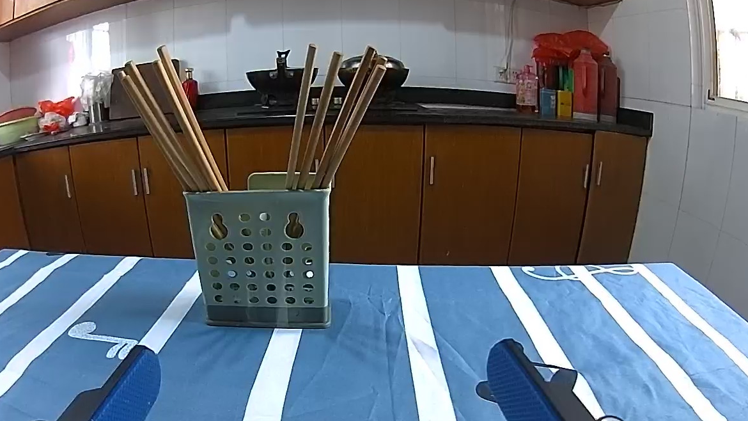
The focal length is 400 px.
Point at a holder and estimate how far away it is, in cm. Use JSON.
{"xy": [259, 240], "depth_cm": 36.0}
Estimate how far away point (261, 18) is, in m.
1.812
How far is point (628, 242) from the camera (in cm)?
157.1
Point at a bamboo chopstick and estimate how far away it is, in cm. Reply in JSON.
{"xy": [327, 176], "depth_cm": 33.4}
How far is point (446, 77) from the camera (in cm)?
189.0
